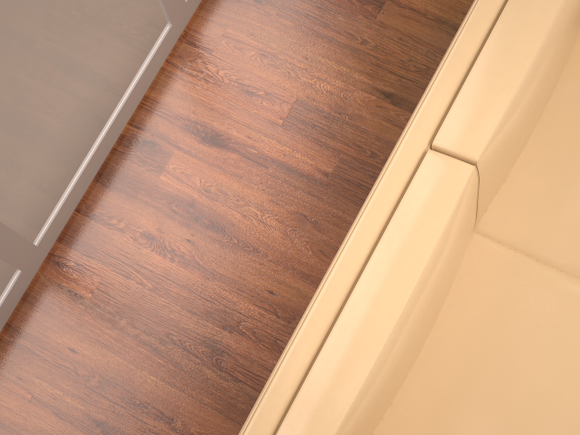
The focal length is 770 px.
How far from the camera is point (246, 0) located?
297 centimetres

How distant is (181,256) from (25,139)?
2.24ft

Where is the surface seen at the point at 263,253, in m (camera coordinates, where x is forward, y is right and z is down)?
(2.68, -0.09, 0.13)

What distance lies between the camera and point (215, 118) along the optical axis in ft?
9.30

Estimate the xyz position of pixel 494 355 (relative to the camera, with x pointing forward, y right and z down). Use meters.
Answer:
(2.12, 0.57, 0.38)

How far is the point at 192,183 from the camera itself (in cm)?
277

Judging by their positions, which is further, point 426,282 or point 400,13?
point 400,13

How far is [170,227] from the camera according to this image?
2.73 m

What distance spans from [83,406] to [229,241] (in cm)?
76

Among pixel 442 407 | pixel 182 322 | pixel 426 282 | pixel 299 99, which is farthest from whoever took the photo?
pixel 299 99

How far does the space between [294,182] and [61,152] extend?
80 cm

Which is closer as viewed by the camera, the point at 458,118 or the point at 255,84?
the point at 458,118

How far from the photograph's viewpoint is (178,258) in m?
2.69

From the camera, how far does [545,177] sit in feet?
7.45

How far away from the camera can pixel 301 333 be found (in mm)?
1790

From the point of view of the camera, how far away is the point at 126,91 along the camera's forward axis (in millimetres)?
2733

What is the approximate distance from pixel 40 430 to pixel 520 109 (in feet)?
5.98

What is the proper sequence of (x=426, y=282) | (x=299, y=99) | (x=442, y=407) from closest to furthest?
(x=426, y=282), (x=442, y=407), (x=299, y=99)

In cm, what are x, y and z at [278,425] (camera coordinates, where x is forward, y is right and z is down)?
(174, -3, 48)

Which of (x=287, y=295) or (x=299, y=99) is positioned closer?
(x=287, y=295)

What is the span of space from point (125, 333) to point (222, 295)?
36 centimetres

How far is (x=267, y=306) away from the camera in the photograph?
2622 mm

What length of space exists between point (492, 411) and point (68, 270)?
4.97 ft
